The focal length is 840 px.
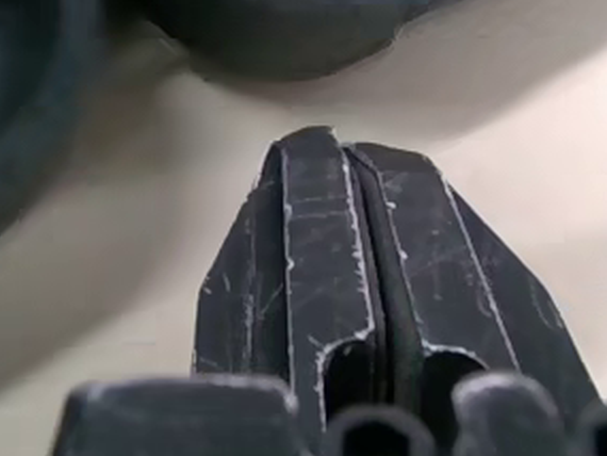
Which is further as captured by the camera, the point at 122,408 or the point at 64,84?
the point at 64,84

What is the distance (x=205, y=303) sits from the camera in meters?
0.073

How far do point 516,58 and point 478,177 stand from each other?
0.025m

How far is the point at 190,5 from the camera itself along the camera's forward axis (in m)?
0.111

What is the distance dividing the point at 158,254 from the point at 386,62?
0.050 metres

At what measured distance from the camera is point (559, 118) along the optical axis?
142 mm

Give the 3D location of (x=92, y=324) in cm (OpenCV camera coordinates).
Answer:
(-2.8, 1.3, 11.2)

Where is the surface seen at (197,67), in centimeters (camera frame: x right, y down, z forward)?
(-1.7, -2.5, 13.0)

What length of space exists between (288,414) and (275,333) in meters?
0.011

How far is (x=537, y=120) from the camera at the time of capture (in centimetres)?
14.1

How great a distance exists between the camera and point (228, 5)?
10.9cm

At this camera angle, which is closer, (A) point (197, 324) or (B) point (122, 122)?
(A) point (197, 324)

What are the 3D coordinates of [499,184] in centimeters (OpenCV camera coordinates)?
(3.1, -0.7, 13.4)

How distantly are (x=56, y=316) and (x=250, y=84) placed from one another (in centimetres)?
4.6

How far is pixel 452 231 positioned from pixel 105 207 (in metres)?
0.059

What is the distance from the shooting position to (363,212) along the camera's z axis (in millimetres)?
79

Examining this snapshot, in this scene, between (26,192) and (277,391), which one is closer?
(277,391)

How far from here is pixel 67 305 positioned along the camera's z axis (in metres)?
0.113

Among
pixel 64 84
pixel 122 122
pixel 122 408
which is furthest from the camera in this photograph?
pixel 122 122

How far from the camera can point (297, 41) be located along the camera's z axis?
117mm

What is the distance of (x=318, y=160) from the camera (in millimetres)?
86

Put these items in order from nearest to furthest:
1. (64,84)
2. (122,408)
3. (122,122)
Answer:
(122,408), (64,84), (122,122)
